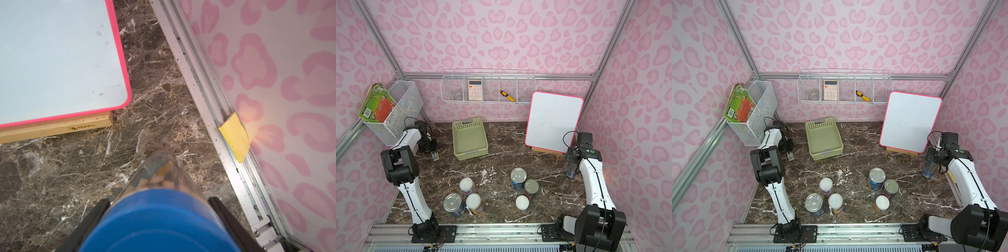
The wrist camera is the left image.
Tell me how much farther the gripper must advance to line up with the whiteboard at pixel x=31, y=54. Measure in centimeters. A rough figure will do. 8 cm.
In the image from the wrist camera, what shift lines the gripper up on the whiteboard at pixel x=31, y=54? Measure in centimeters. A rough figure will do. 12 cm left; 9 cm up.
